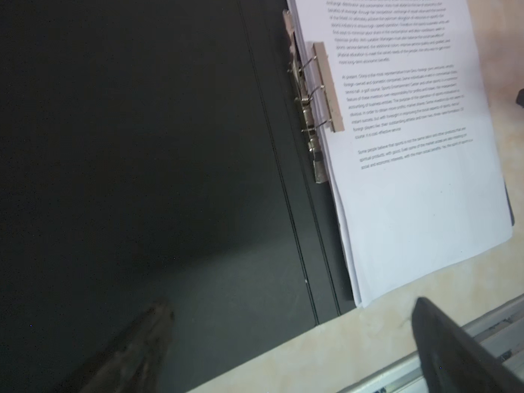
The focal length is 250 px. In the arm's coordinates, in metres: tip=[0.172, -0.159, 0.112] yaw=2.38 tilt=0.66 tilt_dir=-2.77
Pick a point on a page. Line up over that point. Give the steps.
Page: pixel (380, 2)
Where the gripper would land: (246, 258)
Error right in the picture ≈ 0.125 m
Error up in the picture ≈ 0.219 m
Picture right, in the arm's axes = (cos(yaw), sin(yaw)) = (cos(2.38), sin(2.38)) = (-0.724, 0.690)
Picture up, in the arm's axes = (-sin(yaw), cos(yaw)) = (-0.690, -0.724)
Move = error right · picture right + error up · picture up = 0.125 · (-0.724, 0.690) + 0.219 · (-0.690, -0.724) = (-0.242, -0.072) m
Goal = tip + move = (0.172, -0.159) + (-0.242, -0.072) = (-0.070, -0.231) m
Distance to move = √((-0.242)² + (-0.072)²) = 0.252 m
Lined up to begin with (within 0.02 m)? 0.252 ≥ 0.02, so no
